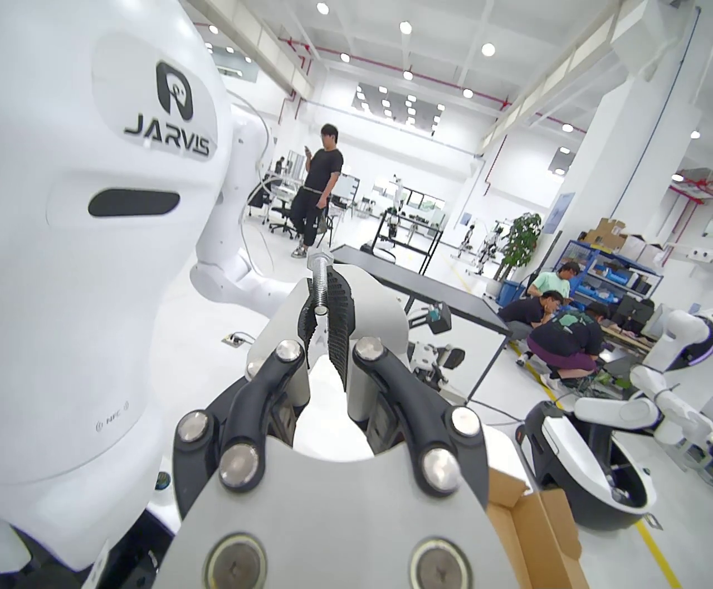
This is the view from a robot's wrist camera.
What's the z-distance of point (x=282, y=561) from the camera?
0.045 m
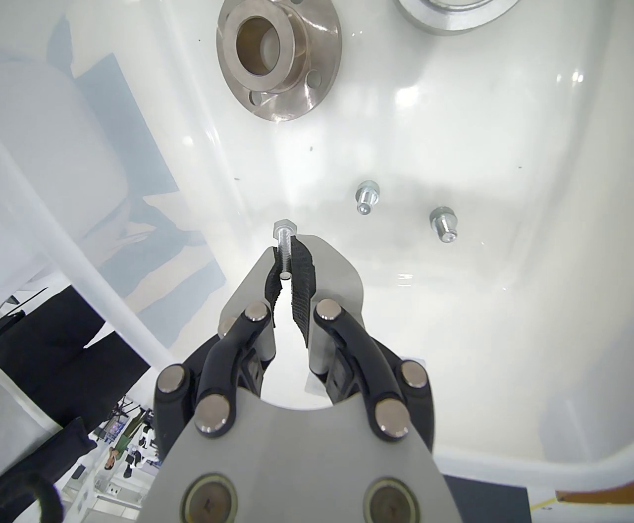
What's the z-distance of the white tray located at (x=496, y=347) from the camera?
0.173 m
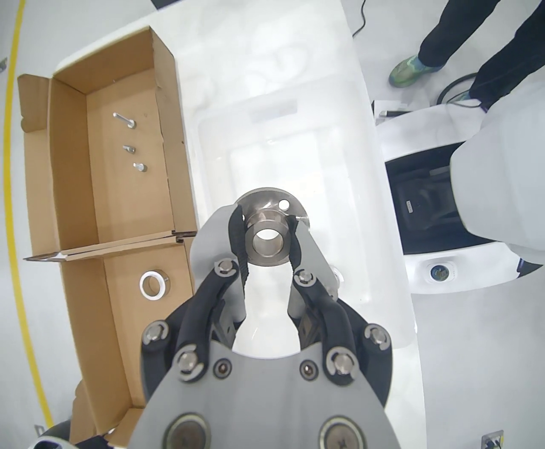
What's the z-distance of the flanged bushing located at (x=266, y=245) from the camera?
0.142 m
